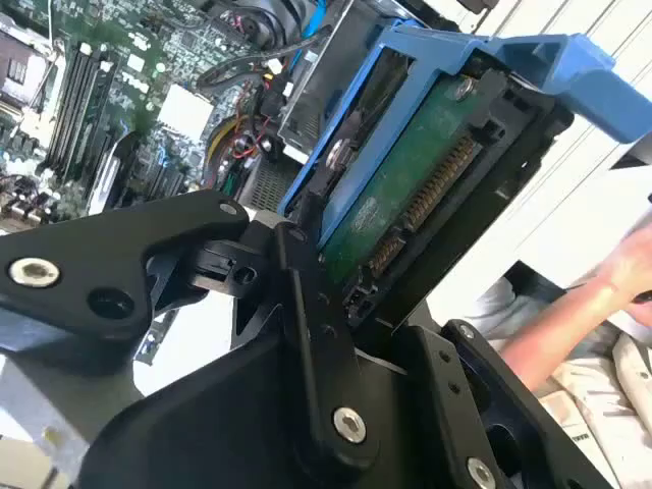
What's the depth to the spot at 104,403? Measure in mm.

That's 63 millimetres.

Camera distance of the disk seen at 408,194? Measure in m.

The disk seen at 408,194 sits about 0.100 metres away.

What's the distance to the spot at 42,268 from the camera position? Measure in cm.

6.6 centimetres or so.

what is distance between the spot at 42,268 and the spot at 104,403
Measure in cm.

2.4 centimetres

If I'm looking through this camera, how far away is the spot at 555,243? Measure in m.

Close to 0.627 metres.

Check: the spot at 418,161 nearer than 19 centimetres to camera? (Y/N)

Y

